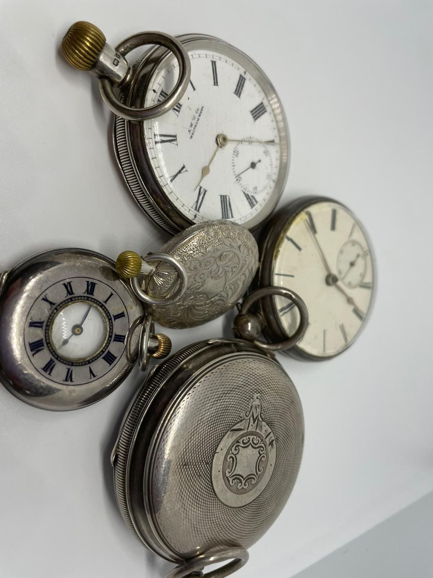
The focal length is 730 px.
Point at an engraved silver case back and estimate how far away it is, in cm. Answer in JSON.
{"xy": [209, 449], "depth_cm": 17.9}
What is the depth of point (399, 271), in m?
0.271
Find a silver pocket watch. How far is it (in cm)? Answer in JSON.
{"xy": [190, 126], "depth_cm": 18.0}
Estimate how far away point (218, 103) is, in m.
0.186
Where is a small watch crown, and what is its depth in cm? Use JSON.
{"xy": [82, 45], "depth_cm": 16.0}
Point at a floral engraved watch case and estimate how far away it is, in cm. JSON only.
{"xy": [204, 273], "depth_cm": 17.6}
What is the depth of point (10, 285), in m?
0.158
